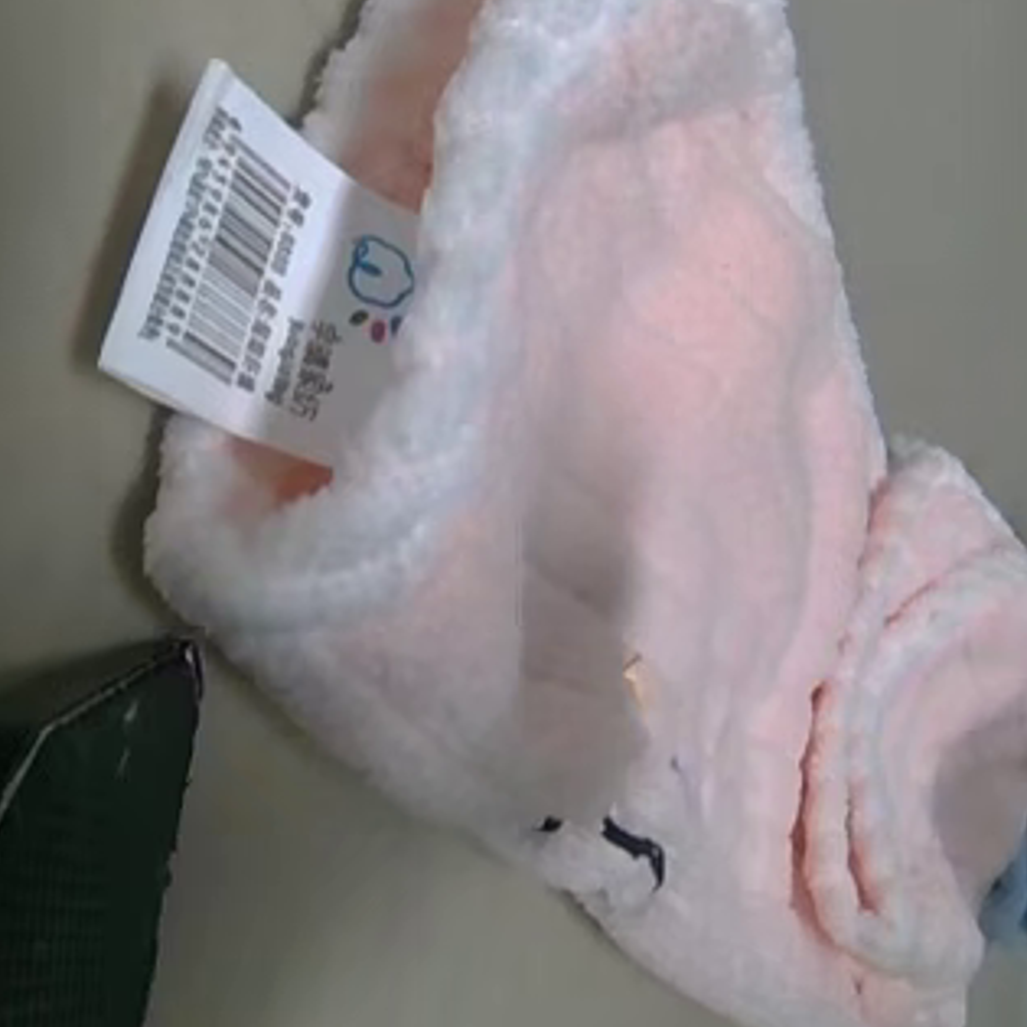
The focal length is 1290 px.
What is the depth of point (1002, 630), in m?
0.229
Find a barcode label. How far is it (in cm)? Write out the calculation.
Location: (262, 282)
Edges: (218, 426), (321, 155)
Apparent span = sqrt((321 - 218)^2 + (426 - 155)^2) = 290 px
True span: about 2.2 cm
Distance = focal length * true span / apparent span = 1290 * 2.2 / 290 = 9.8 cm
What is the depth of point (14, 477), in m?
0.087
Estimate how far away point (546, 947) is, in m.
0.157
